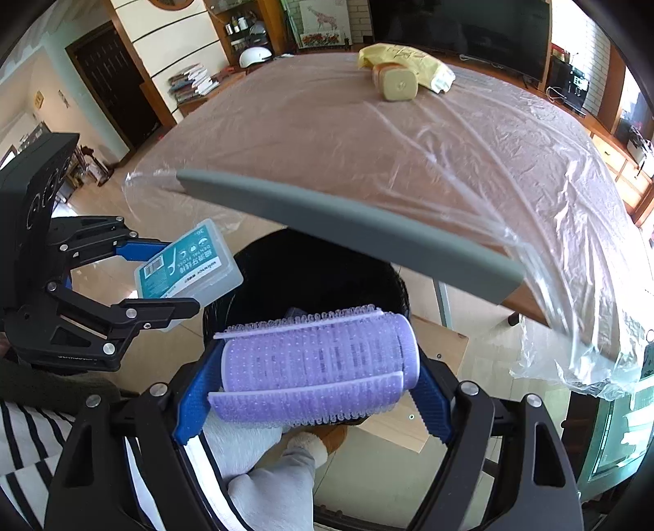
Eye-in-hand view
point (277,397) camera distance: 6.8 centimetres
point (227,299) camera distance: 31.8 centimetres
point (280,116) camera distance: 25.6 centimetres
